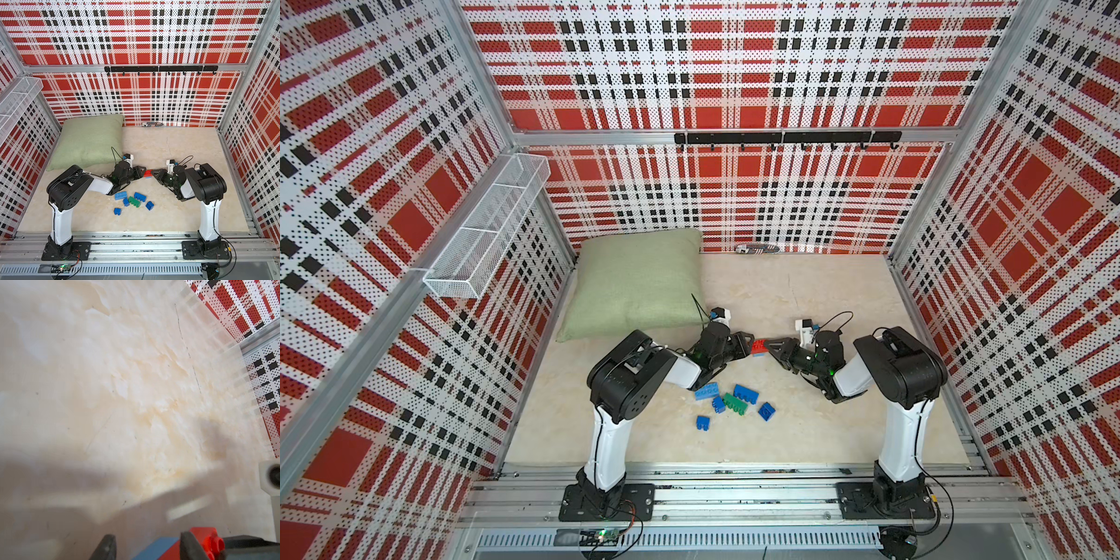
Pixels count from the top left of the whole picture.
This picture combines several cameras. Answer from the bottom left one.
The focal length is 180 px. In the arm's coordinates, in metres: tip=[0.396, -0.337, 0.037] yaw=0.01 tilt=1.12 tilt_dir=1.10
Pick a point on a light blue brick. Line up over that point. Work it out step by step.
Light blue brick: at (153, 553)
Where the gripper would land: (115, 541)
Gap right in the picture: about 0.024 m
Gap up in the picture: about -0.006 m
Picture right, in the arm's axes = (cos(yaw), sin(yaw)) = (cos(0.01), sin(0.01)) = (1.000, 0.010)
Picture up, in the arm's axes = (-sin(yaw), cos(yaw)) = (-0.010, 1.000)
Move = gap right * picture right + gap up * picture up = 0.024 * (1.000, 0.010) + (-0.006) * (-0.010, 1.000) = (0.024, -0.006) m
Target = tip + move = (0.396, -0.337) + (0.024, -0.006) = (0.420, -0.343) m
Length of the move = sqrt(0.024^2 + (-0.006)^2) = 0.025 m
Lined up to begin with (within 0.02 m)? 0.025 >= 0.02, so no
